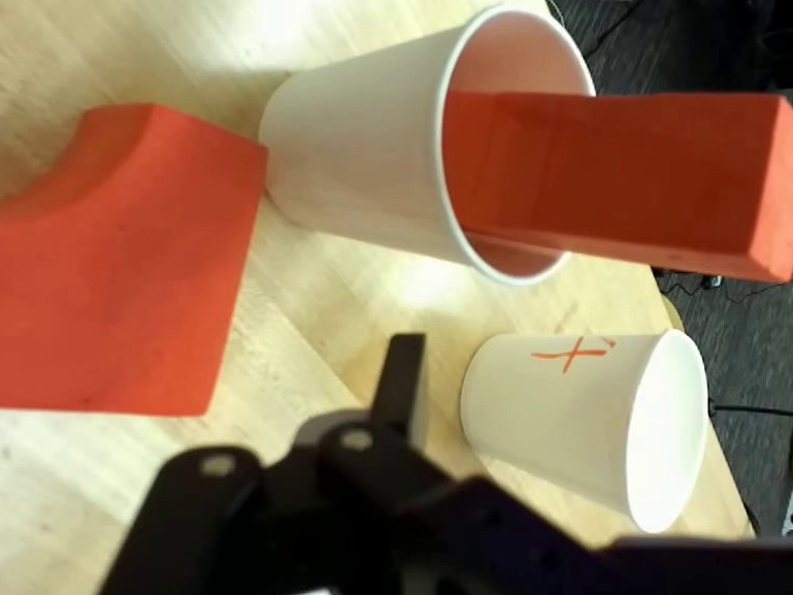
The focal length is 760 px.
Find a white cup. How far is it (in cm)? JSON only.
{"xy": [582, 405], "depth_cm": 30.0}
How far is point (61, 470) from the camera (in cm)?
20.9
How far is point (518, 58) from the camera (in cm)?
23.1
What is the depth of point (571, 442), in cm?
30.1
